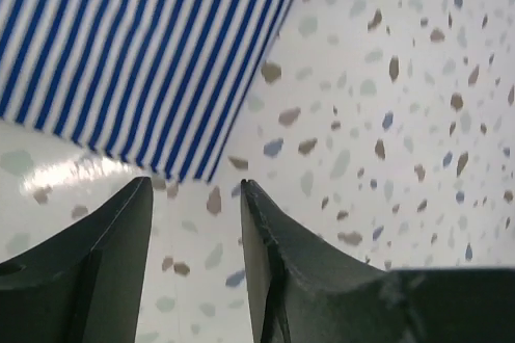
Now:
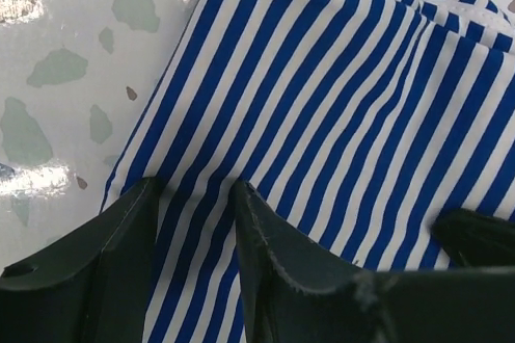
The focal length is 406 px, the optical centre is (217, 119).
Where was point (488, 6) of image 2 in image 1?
out of view
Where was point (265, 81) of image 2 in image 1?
out of view
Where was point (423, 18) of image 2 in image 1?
out of view
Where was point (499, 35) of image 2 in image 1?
out of view
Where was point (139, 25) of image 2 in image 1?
out of view
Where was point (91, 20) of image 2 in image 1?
out of view
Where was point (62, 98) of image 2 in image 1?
out of view
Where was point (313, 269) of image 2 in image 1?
on the gripper
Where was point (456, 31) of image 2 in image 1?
out of view
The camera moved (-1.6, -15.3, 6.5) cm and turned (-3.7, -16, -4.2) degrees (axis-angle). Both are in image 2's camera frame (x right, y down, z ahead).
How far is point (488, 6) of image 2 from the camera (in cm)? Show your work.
Match in image 1: out of view, so can't triangulate
Estimated depth ≈ 15.0 cm
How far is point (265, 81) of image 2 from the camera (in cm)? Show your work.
Match in image 1: out of view, so can't triangulate
Estimated depth ≈ 14.1 cm
